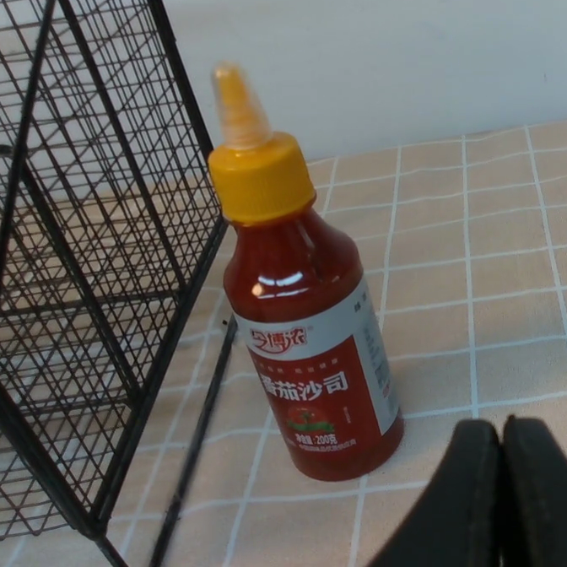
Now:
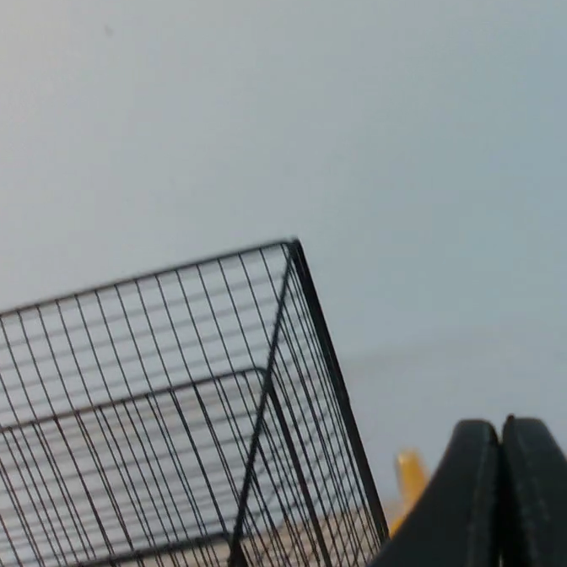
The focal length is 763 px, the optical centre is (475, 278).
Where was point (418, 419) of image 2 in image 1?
[267, 86]
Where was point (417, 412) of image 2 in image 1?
[266, 77]
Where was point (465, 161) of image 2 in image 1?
out of view
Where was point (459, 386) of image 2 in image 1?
[315, 50]
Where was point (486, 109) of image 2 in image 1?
out of view
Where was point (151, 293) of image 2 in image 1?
out of view
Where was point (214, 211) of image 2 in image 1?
out of view
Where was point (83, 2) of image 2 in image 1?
out of view
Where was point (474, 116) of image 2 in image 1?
out of view
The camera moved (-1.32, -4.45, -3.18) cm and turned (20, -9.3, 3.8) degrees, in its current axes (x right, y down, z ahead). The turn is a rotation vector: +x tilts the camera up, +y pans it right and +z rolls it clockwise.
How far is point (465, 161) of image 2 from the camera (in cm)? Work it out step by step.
Match in image 1: out of view, so can't triangulate
Estimated depth ≈ 56.2 cm
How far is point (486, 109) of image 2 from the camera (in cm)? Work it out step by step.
Match in image 1: out of view, so can't triangulate
Estimated depth ≈ 55.0 cm
